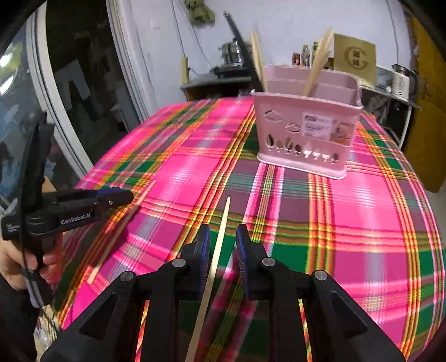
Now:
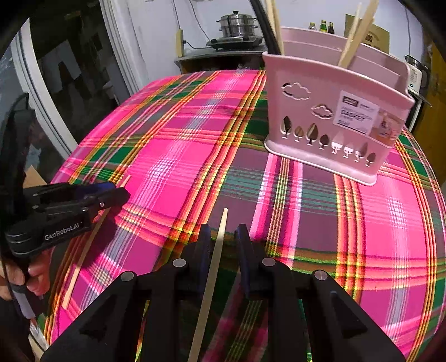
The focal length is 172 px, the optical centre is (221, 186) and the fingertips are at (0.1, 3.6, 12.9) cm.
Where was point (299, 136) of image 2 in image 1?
[280, 148]
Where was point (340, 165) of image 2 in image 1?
[312, 166]
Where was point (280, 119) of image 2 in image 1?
[265, 136]
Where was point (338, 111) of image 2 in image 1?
[303, 126]
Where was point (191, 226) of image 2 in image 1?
[205, 210]
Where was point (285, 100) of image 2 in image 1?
[267, 123]
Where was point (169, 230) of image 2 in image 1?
[189, 214]
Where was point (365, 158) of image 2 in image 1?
[330, 158]
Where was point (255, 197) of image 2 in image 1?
[249, 190]
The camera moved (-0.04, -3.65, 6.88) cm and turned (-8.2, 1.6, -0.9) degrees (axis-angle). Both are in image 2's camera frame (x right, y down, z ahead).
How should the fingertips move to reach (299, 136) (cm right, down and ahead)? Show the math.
Same point in image 1: (280, 148)
Lens distortion: too large to triangulate
Estimated depth ≈ 15.7 cm
Right of the camera ≈ 7.9 cm
Down from the camera ≈ -5.1 cm
From the fingertips = (right, down, depth) - fingertips = (7.9, -5.1, 15.7) - (0.1, 3.6, 12.9) = (7.8, -8.7, 2.8) cm
Between the fingers? no
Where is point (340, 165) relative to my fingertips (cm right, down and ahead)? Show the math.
Same point in image 1: (312, 166)
Lens distortion: too large to triangulate
Estimated depth ≈ 14.9 cm
Right of the camera ≈ 12.6 cm
Down from the camera ≈ -2.2 cm
From the fingertips = (right, down, depth) - fingertips = (12.6, -2.2, 14.9) - (0.1, 3.6, 12.9) = (12.5, -5.8, 2.0) cm
Between the fingers? no
